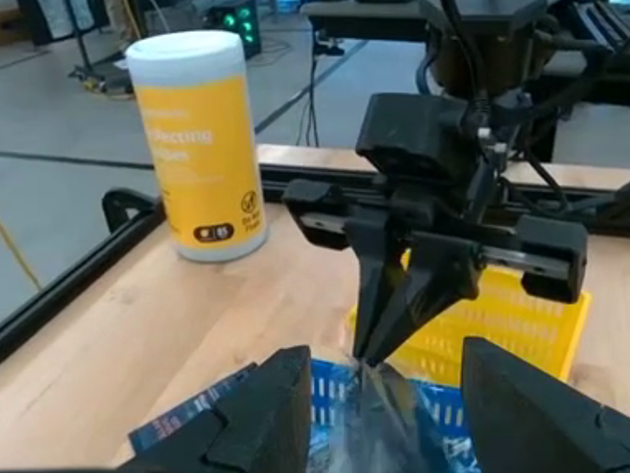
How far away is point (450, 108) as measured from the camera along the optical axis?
0.261 meters

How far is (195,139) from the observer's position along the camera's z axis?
1.659 feet

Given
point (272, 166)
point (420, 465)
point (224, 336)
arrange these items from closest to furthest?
point (420, 465), point (224, 336), point (272, 166)

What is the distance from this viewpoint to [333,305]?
49.7cm

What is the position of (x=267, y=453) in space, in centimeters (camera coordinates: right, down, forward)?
(-0.6, 2.7, 6.6)

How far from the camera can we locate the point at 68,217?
2720mm

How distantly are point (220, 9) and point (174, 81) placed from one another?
200.58 inches

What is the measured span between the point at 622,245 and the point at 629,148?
2041 mm

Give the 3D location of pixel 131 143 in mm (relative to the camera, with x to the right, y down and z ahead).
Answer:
(-1203, -608, 3587)

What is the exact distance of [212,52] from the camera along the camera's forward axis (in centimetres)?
48.2

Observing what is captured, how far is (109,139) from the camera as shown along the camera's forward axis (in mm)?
3670

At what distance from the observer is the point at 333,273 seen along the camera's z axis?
54.0 centimetres

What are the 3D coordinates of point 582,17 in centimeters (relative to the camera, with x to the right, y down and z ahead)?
(50.3, -41.0, 100.2)

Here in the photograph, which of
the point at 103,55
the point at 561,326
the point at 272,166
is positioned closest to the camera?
the point at 561,326

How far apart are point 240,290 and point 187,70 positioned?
208mm

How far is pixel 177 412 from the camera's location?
1.245ft

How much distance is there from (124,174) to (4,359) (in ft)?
9.316

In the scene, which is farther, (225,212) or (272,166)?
(272,166)

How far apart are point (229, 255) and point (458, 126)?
0.356 m

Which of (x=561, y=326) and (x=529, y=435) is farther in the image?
(x=561, y=326)

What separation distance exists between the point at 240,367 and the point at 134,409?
86 millimetres

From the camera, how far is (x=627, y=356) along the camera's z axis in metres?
0.407
